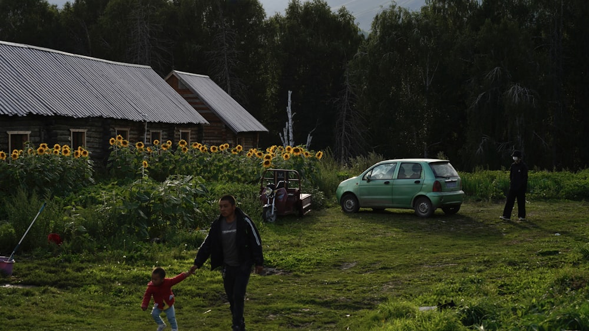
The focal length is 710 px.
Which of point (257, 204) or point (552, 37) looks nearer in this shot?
point (257, 204)

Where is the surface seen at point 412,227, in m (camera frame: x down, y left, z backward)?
(1.49, -2.85, -17.27)

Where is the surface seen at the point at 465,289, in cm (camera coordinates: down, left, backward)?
(163, -224, -934)

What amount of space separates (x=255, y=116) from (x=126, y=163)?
3970 cm

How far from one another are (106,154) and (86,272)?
19.7m

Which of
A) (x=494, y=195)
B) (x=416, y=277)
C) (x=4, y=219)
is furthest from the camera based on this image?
(x=494, y=195)

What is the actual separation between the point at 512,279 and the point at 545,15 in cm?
4072

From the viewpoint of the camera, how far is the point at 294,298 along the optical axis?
32.8ft

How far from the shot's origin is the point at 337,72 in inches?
2454

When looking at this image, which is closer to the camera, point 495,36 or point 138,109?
point 138,109

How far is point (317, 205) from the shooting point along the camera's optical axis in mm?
21328

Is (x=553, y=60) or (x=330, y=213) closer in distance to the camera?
(x=330, y=213)

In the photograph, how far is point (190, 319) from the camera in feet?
29.5

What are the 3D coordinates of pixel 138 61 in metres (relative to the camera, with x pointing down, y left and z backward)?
(-8.16, 12.22, -55.88)

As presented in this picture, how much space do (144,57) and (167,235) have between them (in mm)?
44339

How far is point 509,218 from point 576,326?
12621 millimetres

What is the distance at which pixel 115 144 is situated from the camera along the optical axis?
24031 millimetres

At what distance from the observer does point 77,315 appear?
8984 mm

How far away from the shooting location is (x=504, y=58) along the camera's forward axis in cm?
4459

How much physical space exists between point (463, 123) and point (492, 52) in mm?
7248

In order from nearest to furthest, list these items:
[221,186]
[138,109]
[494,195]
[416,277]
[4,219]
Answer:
[416,277] → [4,219] → [221,186] → [494,195] → [138,109]

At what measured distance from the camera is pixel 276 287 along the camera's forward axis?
35.5 feet

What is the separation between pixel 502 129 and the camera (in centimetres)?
4416
